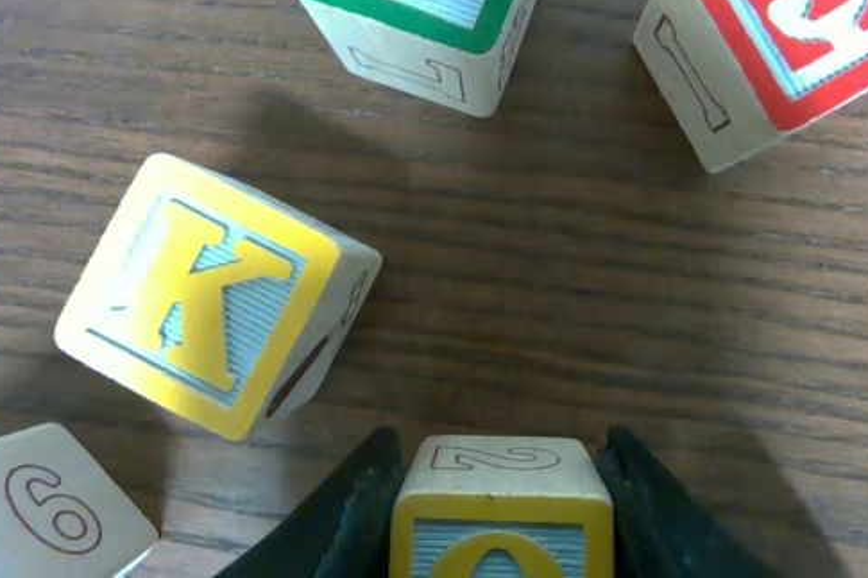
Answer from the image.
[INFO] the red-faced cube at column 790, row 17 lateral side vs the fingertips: right
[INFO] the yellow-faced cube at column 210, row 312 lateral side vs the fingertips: left
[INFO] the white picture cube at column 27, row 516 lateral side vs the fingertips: left
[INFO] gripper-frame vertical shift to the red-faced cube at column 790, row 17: 0.067 m up
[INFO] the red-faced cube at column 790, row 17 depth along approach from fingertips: 0.016 m
